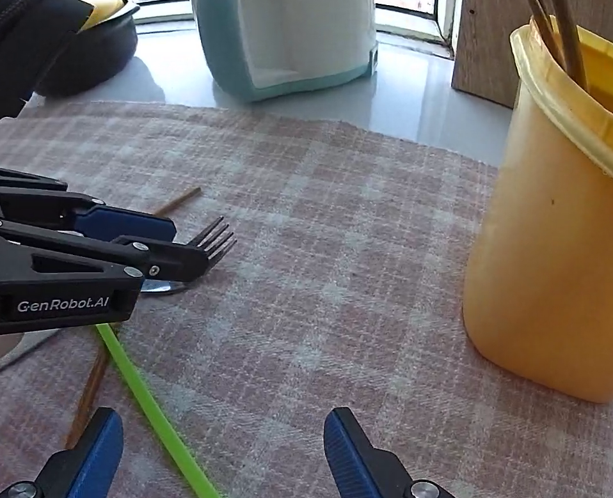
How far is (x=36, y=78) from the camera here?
80mm

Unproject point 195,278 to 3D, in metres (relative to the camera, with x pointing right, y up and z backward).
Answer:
(-0.056, -0.014, -0.193)

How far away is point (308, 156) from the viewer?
0.904ft

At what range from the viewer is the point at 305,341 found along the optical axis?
0.191m

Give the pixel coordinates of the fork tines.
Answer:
(216, 242)

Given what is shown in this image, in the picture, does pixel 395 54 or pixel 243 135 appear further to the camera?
pixel 395 54

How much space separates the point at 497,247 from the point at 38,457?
0.243 m

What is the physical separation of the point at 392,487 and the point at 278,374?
0.357ft

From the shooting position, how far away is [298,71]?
30.8cm

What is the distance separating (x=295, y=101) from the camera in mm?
326

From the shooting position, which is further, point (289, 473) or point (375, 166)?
point (375, 166)

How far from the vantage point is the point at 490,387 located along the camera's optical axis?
0.575 ft

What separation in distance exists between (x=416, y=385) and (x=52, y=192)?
19.8 centimetres

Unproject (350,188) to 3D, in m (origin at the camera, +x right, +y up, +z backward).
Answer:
(0.029, 0.040, -0.255)

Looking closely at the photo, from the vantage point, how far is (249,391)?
0.574 ft

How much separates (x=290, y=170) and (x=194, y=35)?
32.1cm

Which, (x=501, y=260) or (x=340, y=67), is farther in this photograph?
(x=340, y=67)

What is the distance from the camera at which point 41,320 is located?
0.096 meters
